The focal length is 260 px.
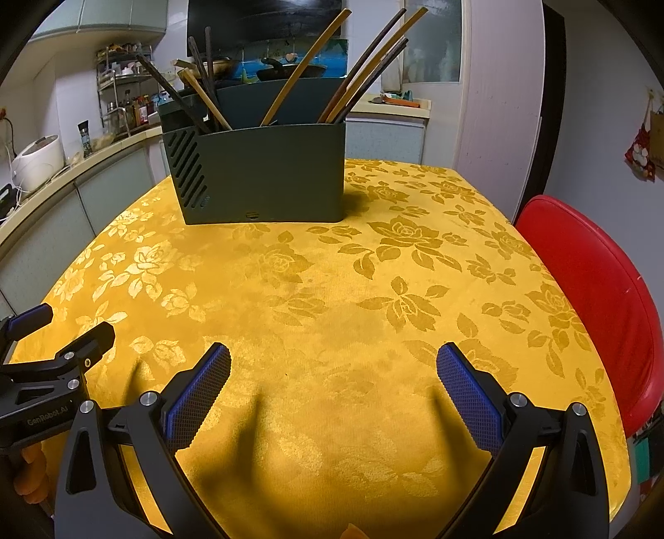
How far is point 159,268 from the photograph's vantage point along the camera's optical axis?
228 millimetres

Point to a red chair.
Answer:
(593, 299)

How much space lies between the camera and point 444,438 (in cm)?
11.5

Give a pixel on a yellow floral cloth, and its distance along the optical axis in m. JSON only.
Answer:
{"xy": [332, 299], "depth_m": 0.200}

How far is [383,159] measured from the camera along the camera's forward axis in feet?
3.008

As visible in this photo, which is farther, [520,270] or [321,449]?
[520,270]

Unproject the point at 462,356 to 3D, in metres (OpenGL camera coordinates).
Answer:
(0.056, -0.035, -0.096)

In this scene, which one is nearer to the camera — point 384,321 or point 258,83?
point 384,321

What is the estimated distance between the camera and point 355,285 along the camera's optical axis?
21.2 cm

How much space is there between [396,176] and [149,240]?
413 mm

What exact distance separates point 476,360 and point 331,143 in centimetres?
22.9

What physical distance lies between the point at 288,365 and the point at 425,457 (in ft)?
0.334

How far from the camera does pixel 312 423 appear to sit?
4.95 inches

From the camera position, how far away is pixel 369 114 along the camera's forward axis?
80.2 cm

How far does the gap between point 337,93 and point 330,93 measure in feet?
0.124

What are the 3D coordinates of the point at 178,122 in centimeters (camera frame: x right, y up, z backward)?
(-17.0, 16.9, -20.9)

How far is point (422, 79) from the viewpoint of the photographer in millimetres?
803

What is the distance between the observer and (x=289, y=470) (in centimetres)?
10.4

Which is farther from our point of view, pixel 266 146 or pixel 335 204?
pixel 335 204

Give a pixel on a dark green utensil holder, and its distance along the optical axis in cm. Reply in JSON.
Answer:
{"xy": [265, 174], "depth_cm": 25.2}
